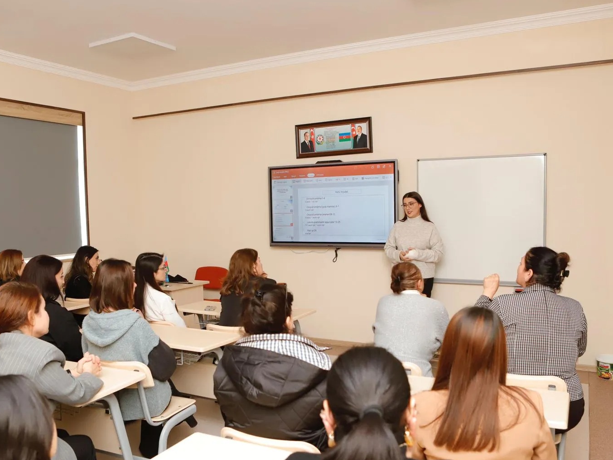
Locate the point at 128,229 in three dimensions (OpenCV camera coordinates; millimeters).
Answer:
(-2236, -2, 6848)

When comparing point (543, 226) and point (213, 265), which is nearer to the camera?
point (543, 226)

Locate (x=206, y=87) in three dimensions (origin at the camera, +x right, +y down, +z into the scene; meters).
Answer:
(-1.15, -1.63, 6.31)

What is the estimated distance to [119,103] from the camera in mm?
6738

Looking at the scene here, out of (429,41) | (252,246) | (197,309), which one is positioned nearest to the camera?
(197,309)

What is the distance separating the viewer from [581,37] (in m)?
4.60

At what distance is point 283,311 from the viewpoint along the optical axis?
6.88ft

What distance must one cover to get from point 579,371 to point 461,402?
3727mm

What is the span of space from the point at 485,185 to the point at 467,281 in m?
0.89

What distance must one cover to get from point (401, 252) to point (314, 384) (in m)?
3.18

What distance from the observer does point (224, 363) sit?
2.05 metres

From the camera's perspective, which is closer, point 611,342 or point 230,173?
point 611,342

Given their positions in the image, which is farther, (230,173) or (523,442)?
(230,173)

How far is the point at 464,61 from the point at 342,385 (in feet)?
14.8

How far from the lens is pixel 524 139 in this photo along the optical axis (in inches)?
190

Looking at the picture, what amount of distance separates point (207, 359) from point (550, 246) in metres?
3.11

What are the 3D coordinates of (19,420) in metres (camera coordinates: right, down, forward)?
(-0.57, 0.38, 1.06)

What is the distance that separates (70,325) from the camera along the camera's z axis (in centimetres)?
312

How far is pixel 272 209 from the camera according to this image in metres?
5.96

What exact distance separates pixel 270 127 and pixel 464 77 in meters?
2.07

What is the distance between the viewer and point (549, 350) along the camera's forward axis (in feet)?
8.41

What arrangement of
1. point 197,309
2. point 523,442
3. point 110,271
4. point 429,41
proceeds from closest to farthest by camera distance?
1. point 523,442
2. point 110,271
3. point 197,309
4. point 429,41

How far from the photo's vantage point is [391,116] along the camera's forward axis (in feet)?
17.5
